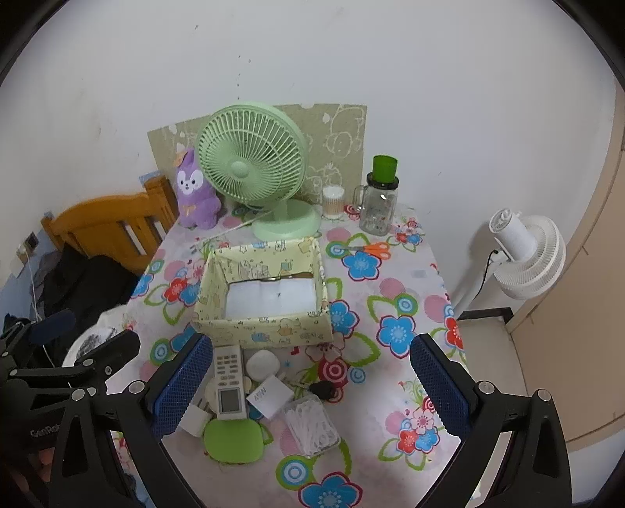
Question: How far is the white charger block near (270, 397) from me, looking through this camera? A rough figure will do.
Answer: ~30 centimetres

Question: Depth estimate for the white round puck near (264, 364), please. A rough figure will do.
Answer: ~35 centimetres

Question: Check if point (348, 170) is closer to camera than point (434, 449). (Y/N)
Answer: N

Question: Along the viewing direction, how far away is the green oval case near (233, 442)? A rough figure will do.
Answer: ~27 centimetres

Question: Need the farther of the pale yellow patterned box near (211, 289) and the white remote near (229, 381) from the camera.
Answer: the pale yellow patterned box

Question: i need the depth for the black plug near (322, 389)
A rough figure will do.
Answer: ~33 centimetres

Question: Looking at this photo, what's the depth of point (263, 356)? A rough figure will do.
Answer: ~36 centimetres

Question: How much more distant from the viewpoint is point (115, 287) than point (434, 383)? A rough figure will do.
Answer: ~67 centimetres

